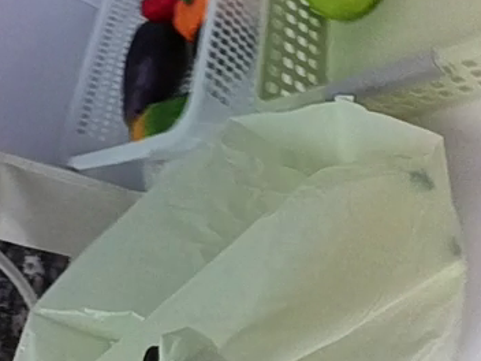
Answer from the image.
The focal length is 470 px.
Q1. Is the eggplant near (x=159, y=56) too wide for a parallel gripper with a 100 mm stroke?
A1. no

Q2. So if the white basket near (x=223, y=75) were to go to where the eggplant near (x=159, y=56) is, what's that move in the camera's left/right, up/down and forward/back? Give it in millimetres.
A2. left by 62 mm, up by 40 mm, forward by 158 mm

